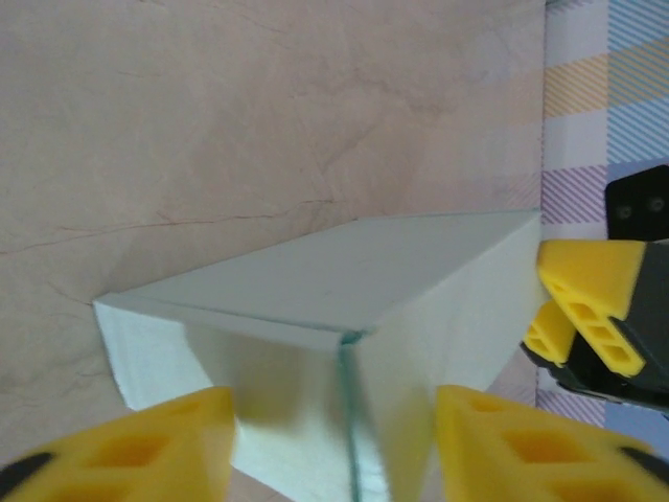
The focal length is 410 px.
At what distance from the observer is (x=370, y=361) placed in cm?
7.7

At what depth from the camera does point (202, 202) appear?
16.6 centimetres

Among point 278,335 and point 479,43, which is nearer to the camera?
point 278,335

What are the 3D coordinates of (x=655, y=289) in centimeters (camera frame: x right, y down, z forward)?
(12.8, 1.4, 15.8)

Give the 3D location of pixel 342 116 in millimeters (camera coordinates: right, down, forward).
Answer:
(8, -78, 236)

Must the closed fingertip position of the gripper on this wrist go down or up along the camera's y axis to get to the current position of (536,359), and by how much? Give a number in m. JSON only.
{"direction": "down", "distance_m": 0.022}

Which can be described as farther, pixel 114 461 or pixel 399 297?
pixel 399 297

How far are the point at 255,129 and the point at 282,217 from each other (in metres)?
0.042

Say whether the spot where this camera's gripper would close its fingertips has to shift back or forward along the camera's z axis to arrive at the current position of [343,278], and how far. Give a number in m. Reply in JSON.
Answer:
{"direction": "forward", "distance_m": 0.022}

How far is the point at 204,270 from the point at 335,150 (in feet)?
0.359

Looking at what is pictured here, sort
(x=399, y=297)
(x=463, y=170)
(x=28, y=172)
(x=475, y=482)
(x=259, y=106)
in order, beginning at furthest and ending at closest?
(x=463, y=170) → (x=259, y=106) → (x=28, y=172) → (x=399, y=297) → (x=475, y=482)

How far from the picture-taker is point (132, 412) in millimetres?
143

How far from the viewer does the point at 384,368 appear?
0.080m

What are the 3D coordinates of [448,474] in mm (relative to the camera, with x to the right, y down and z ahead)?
(24, 45, 82)

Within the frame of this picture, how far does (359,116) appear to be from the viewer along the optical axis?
0.813ft

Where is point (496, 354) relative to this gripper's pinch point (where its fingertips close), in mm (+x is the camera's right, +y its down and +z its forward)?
(55, -1, 44)

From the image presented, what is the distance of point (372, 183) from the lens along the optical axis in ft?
0.851

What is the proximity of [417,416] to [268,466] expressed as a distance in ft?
0.120

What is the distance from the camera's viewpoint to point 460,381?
0.365 feet

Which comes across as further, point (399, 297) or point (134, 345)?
point (134, 345)

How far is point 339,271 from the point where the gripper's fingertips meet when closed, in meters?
0.043

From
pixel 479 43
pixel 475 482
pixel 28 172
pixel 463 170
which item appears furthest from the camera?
pixel 479 43

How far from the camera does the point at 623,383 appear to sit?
0.640ft

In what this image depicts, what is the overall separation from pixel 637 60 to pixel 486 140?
384 millimetres

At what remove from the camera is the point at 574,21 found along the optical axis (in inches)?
25.97

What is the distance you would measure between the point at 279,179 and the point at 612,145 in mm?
624

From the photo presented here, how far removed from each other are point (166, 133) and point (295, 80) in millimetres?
80
